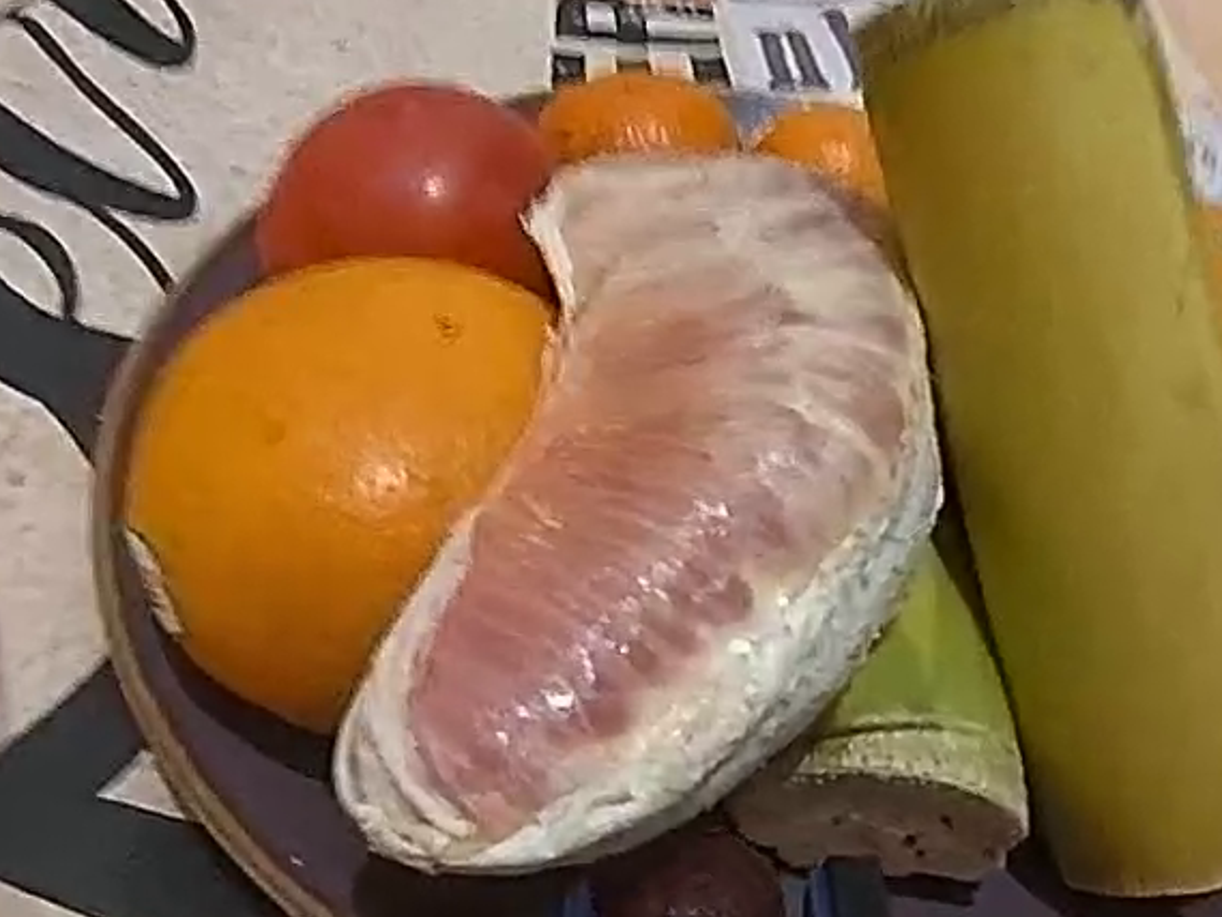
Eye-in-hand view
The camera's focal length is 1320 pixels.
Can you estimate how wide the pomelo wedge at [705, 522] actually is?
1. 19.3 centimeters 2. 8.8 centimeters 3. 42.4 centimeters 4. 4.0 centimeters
4.
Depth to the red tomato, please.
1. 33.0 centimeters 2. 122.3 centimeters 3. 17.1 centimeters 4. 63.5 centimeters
3.
